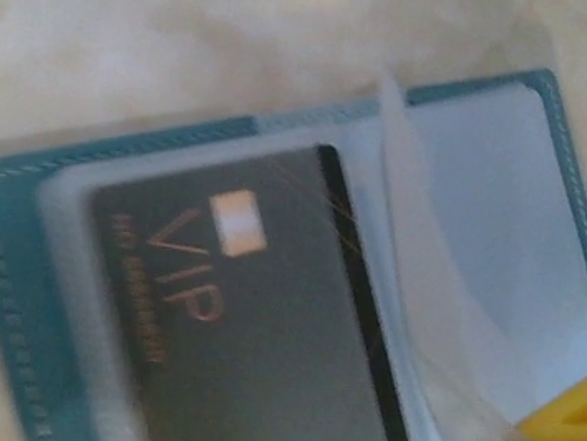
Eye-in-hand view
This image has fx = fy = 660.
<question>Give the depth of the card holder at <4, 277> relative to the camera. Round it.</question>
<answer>Somewhere near 0.10 meters.</answer>
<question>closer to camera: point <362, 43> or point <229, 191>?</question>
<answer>It looks like point <229, 191> is nearer.</answer>
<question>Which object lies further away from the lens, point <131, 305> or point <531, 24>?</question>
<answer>Point <531, 24> is more distant.</answer>
